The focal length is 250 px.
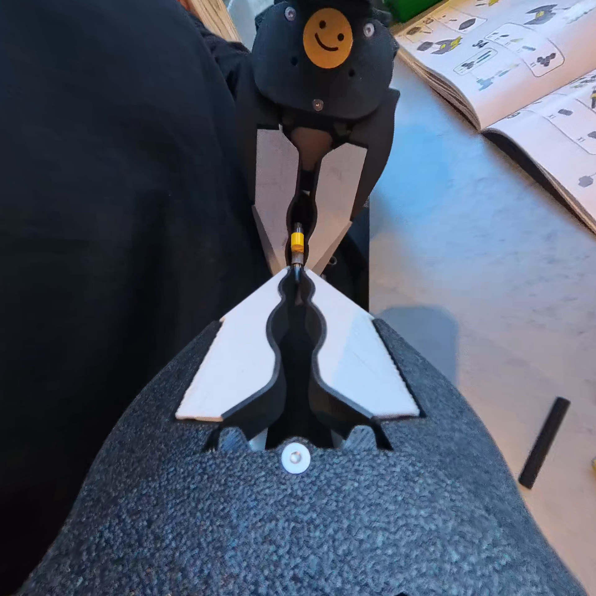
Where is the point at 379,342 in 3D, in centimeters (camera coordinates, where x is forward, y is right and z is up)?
(8.6, 2.8, -1.5)

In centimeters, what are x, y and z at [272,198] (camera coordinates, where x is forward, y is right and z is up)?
(14.7, -1.5, 5.9)

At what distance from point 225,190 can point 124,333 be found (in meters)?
0.11

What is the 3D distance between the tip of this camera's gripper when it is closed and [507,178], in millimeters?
166

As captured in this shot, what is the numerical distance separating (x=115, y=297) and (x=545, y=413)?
0.713 feet

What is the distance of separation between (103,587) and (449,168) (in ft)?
0.86

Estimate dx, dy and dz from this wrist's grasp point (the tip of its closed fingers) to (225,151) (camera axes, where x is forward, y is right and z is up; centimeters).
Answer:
(2.4, -5.1, 9.0)

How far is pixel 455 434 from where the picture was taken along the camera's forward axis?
6.0 centimetres

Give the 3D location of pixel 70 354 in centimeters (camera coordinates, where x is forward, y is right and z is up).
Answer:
(10.2, -9.3, -2.3)

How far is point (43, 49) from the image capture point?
0.311ft

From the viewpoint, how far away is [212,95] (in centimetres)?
17.7

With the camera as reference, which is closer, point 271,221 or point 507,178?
point 271,221

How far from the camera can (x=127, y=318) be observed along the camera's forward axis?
119 mm

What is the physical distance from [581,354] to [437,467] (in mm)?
138

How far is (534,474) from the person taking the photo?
0.12 metres

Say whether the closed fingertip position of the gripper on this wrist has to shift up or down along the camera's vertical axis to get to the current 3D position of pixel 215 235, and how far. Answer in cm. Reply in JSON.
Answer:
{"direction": "up", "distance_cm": 2.7}

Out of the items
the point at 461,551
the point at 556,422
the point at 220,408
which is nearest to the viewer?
the point at 461,551

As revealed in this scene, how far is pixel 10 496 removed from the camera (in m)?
0.10

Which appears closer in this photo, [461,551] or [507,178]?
[461,551]

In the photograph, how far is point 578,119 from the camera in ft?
0.52

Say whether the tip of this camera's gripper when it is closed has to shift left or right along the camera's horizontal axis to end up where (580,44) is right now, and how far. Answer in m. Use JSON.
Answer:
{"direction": "right", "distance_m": 0.196}

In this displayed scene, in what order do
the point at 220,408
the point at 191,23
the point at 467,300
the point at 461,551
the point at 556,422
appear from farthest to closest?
the point at 191,23, the point at 467,300, the point at 556,422, the point at 220,408, the point at 461,551

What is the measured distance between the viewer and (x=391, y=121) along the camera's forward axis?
139 mm

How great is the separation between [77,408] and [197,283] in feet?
0.25

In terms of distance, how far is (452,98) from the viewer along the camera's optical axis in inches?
8.39

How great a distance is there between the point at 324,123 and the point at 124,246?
4.95 inches

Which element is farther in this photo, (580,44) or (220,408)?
(580,44)
